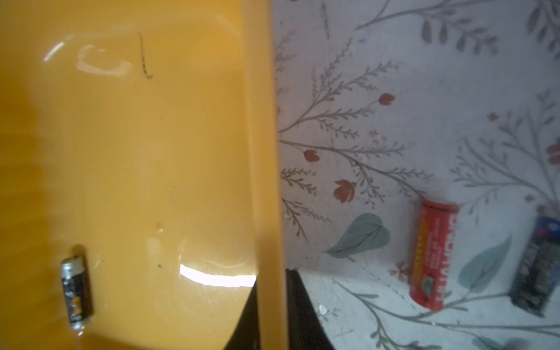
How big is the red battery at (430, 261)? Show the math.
Physical size ≈ 4.8 cm
Endpoints: (423, 306), (441, 201)
Size in the image = √((441 − 423)² + (306 − 201)²) = 107 px
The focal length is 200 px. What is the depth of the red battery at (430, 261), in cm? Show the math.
Depth = focal length × physical size ÷ size in the image = 200 × 4.8 ÷ 107 = 9.0 cm
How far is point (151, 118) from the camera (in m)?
0.11
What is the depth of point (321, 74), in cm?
10.0
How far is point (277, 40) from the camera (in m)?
0.10
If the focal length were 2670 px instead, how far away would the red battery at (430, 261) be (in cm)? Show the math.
Depth = focal length × physical size ÷ size in the image = 2670 × 4.8 ÷ 107 = 119.8 cm
